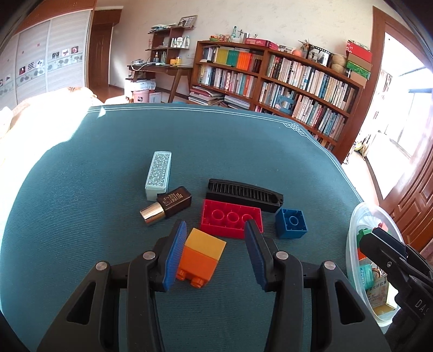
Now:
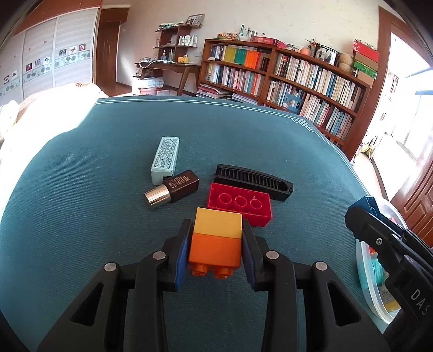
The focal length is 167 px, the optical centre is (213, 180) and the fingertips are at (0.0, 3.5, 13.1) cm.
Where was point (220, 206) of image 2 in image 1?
[213, 223]
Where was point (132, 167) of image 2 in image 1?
[126, 183]
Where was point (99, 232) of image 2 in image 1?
[99, 249]
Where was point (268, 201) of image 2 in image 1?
[259, 215]
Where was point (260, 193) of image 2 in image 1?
[251, 208]
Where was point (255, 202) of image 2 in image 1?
[246, 217]
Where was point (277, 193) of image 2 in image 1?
[268, 206]
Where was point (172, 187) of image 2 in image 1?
[166, 205]
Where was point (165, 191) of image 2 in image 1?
[159, 209]
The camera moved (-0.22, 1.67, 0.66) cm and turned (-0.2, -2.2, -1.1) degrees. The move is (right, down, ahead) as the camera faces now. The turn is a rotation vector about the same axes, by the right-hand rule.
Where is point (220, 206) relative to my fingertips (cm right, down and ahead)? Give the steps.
In image 1: (213, 223)
Lens distortion: too large to triangulate
Depth ≈ 15.3 cm
Right of the camera = (x - centre x) * depth / focal length = (220 - 213) * 15.3 / 167 = 0.6 cm
Down from the camera = (y - centre y) * depth / focal length = (206 - 180) * 15.3 / 167 = 2.4 cm
Offset = (right, down, depth) - fingertips = (0.6, 2.4, 15.3) - (0.0, 3.5, 13.1) = (0.6, -1.1, 2.2) cm
Would the fingertips close on that exact spot? no
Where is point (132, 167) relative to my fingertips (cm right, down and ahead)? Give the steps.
In image 1: (126, 183)
Lens distortion: large, but it mostly cancels out here
Without the rotation = (126, 183) rotated by (0.2, 2.2, 1.1) degrees = (134, 181)
Shift in y = 181 - 167 = 14 px
Pixels from centre = 181 - 180 = 1 px
Depth = (focal length * move down - pixels from centre * move ahead) / shift = (167 * 1.67 - 1 * 0.66) / 14 = (278.89 - 0.66) / 14 = 278.23 / 14 = 19.9 cm
Right of the camera ≈ -10.7 cm
Down from the camera ≈ -1.7 cm
Offset = (right, down, depth) - fingertips = (-10.7, -1.7, 19.9) - (0.0, 3.5, 13.1) = (-10.7, -5.2, 6.8) cm
Would the fingertips close on that exact spot? no
